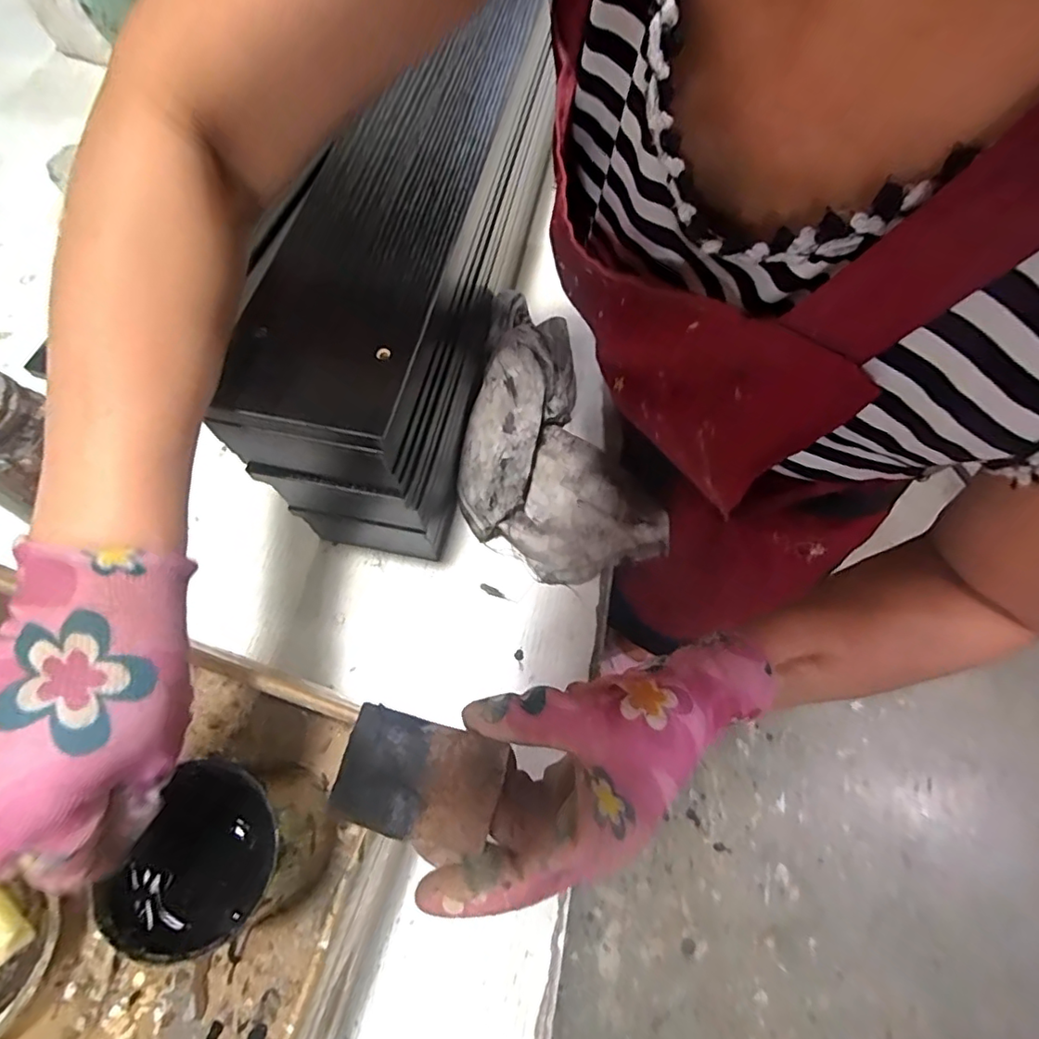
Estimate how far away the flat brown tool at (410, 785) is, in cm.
23.8
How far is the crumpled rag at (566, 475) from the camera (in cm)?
45.4
